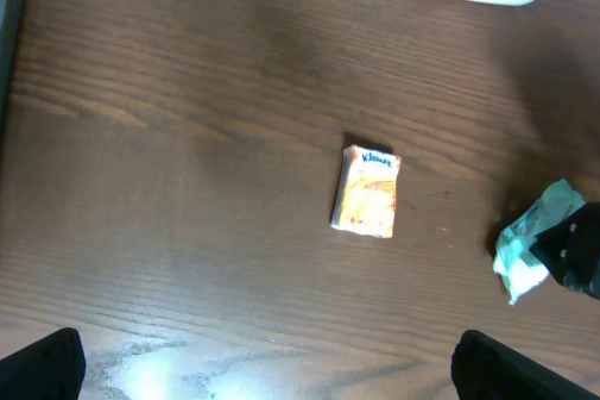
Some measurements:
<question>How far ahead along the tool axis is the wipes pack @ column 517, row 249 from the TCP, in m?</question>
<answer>~0.236 meters</answer>
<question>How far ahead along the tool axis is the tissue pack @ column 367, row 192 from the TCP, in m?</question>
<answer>~0.237 meters</answer>
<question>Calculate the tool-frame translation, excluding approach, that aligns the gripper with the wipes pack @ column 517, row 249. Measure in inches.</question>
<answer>right: 9.1 inches and down: 4.5 inches</answer>
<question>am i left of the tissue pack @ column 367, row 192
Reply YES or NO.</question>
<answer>YES</answer>
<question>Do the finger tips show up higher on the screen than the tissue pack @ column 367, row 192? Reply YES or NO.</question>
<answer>NO</answer>
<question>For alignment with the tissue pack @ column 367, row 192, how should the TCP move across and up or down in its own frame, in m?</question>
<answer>right: 0.086 meters and down: 0.057 meters</answer>
